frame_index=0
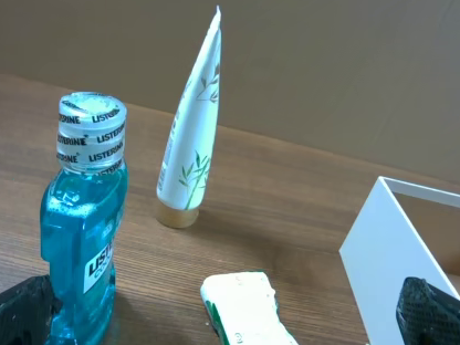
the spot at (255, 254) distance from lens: 14.5 inches
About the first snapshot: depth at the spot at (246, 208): 17.0 inches
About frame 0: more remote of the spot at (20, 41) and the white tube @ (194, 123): the spot at (20, 41)
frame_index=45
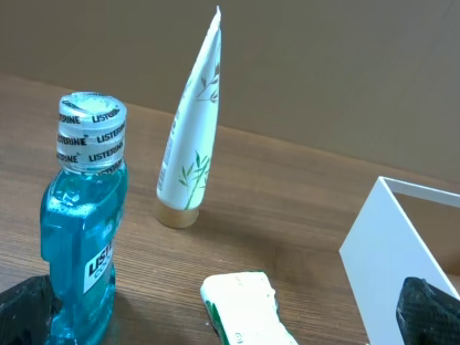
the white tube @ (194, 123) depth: 12.4 inches
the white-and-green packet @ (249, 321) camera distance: 10.1 inches
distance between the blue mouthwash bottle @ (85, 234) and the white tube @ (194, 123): 6.5 inches
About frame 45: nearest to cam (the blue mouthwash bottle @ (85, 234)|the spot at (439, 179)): the blue mouthwash bottle @ (85, 234)
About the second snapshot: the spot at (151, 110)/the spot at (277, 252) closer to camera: the spot at (277, 252)
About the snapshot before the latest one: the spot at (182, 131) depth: 12.6 inches
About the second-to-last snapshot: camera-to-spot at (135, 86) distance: 23.3 inches
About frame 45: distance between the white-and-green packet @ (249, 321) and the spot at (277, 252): 5.0 inches
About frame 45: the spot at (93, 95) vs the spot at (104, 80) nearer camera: the spot at (93, 95)
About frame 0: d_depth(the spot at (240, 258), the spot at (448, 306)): 11.0 inches
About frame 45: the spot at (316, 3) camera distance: 20.2 inches
